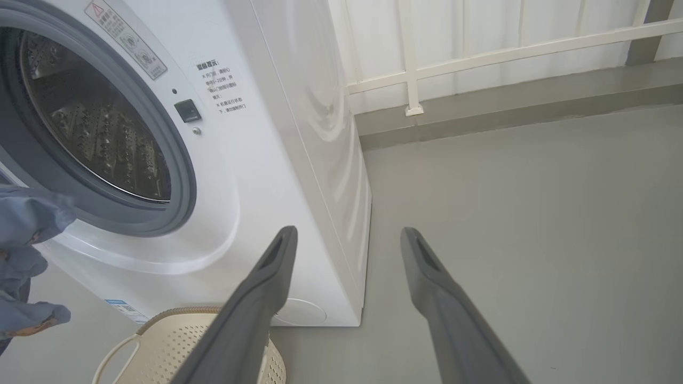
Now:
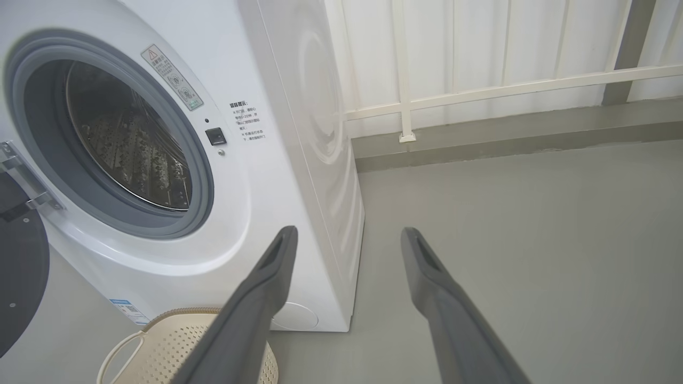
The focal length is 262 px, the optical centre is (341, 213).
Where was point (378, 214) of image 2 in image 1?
[385, 195]
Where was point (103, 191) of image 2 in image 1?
[80, 185]
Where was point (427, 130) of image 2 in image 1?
[435, 101]
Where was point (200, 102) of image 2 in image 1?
[163, 68]
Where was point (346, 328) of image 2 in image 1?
[356, 322]
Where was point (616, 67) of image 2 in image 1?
[645, 20]
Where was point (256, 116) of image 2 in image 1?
[231, 79]
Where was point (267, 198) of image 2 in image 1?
[256, 183]
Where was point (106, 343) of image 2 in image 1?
[108, 343]
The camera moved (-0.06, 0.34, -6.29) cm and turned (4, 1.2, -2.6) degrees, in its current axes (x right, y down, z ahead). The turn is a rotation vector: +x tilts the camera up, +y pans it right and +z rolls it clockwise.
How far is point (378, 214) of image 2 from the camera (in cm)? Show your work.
Same point in image 1: (385, 195)
Lens distortion: small
With the camera's turn undone = (385, 195) rotated by (-4, -1.2, 2.6) degrees = (380, 215)
Shift in x = 380 − 378 = 2 px, too small to triangulate
Estimated depth ≈ 94.5 cm
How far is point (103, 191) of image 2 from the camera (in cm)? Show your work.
Same point in image 1: (80, 185)
Lens distortion: too large to triangulate
Estimated depth ≈ 50.9 cm
